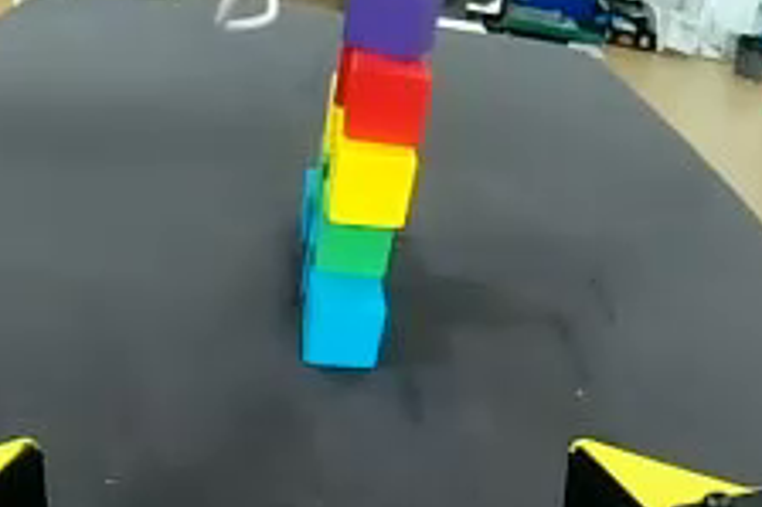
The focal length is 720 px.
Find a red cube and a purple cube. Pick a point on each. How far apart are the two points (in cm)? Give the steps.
Red cube: at (382, 90), depth ~ 26.9 cm
Purple cube: at (396, 11), depth ~ 27.1 cm
Difference across the image ~ 3.2 cm
Depth difference = 27.1 - 26.9 = 0.2 cm
Total distance = sqrt(difference across the image**2 + depth difference**2) = sqrt(3.2**2 + 0.2**2) = 3.2 cm
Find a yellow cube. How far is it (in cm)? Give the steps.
Location: (372, 175)
Edge pixels: (363, 227), (377, 144)
Apparent size = sqrt((377 - 363)**2 + (227 - 144)**2) = 84 px
True size ~ 3.3 cm
Depth = focal length * true size / apparent size = 720 * 3.3 / 84 = 28.3 cm
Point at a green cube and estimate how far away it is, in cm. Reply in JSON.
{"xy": [352, 250], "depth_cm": 28.8}
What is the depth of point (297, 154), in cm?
47.1
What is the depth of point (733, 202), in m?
0.497
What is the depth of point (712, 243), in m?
0.436
